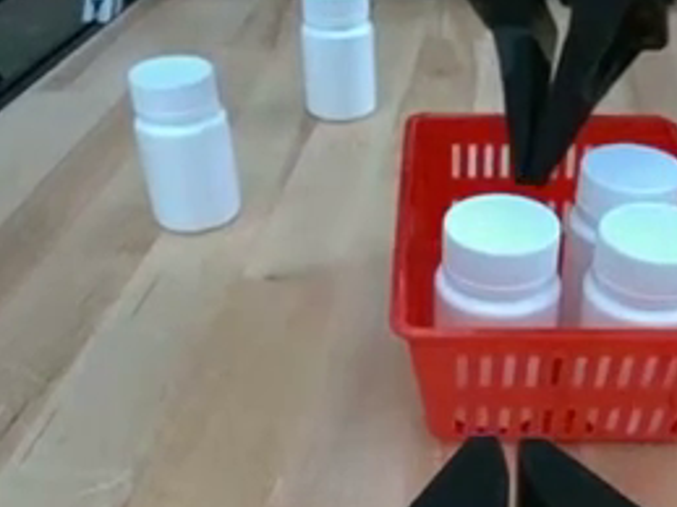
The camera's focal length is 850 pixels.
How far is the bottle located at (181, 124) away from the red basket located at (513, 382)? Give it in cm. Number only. 19.7
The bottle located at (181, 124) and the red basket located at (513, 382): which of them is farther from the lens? bottle
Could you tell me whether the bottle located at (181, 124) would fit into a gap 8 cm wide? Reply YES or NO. YES.
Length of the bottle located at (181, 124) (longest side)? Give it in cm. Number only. 7.5
